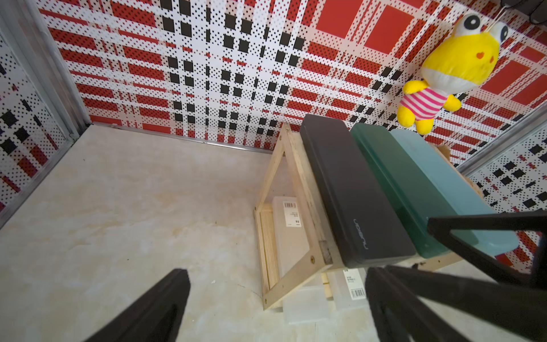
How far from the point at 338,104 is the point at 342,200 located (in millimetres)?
396

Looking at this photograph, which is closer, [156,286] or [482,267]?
[156,286]

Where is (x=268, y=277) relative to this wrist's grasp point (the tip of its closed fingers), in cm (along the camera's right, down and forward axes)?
(-1.5, 12.9, 24.4)

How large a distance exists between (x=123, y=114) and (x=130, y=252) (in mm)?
337

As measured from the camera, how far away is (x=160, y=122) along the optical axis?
0.51 meters

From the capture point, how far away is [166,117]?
1.654 feet

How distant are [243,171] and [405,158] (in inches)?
13.75

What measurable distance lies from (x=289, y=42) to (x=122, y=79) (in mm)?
373

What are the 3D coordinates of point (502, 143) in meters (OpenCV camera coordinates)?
(0.746, -0.078, 0.633)

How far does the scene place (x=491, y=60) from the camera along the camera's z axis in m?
0.35

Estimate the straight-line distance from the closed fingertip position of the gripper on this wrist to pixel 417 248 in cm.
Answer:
20.3

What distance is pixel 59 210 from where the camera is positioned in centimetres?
33.0

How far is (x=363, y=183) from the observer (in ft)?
0.72

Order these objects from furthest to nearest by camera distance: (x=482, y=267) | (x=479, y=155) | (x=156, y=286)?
1. (x=479, y=155)
2. (x=482, y=267)
3. (x=156, y=286)

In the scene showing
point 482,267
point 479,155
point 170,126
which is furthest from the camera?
point 479,155

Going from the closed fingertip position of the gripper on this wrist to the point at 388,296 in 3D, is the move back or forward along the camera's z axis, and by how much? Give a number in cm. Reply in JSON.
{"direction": "back", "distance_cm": 1.8}

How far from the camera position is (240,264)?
1.175 ft

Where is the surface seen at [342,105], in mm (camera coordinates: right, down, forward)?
(182, -164, 529)

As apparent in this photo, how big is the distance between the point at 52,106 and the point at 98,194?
0.21m

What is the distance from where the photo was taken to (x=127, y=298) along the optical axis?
28.5cm

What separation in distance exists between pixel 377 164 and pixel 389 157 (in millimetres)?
26

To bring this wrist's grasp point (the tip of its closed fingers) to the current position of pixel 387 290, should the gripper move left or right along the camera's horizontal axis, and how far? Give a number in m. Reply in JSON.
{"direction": "right", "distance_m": 0.045}

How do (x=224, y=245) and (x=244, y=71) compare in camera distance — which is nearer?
(x=224, y=245)

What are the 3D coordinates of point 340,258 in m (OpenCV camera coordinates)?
(0.060, 0.079, 0.181)

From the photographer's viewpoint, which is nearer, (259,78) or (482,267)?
(482,267)

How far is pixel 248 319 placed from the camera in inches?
12.28

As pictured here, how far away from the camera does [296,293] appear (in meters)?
0.31
